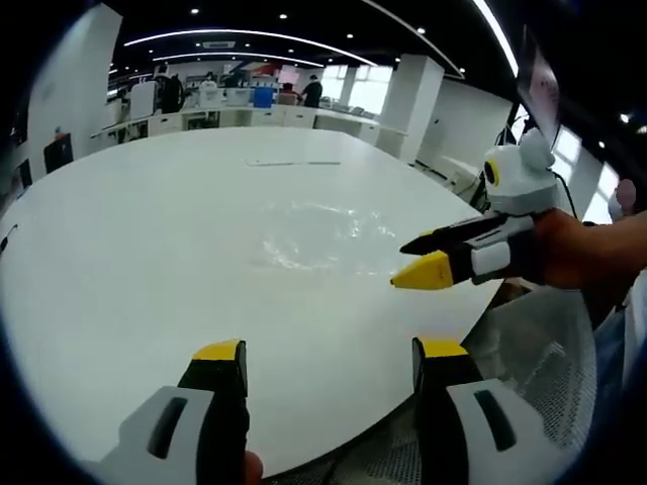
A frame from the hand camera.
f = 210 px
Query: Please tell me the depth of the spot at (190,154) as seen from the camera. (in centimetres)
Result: 52.9 cm
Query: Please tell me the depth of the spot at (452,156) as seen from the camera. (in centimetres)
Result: 387.1 cm
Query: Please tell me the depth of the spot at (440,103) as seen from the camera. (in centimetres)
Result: 369.6 cm
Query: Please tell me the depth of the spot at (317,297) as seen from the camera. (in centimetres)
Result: 24.7 cm
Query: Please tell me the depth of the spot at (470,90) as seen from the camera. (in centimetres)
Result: 296.7 cm
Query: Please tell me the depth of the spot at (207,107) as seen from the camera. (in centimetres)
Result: 162.6 cm
